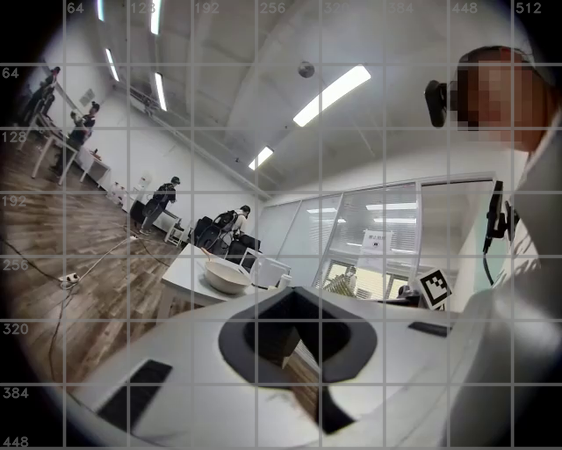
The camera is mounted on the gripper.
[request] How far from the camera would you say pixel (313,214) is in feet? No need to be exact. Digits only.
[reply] 8
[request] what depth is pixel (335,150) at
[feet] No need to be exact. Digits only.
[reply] 9
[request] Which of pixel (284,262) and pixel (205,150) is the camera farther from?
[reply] pixel (205,150)
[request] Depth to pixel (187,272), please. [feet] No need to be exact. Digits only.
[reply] 2
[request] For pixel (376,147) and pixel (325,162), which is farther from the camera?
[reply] pixel (325,162)
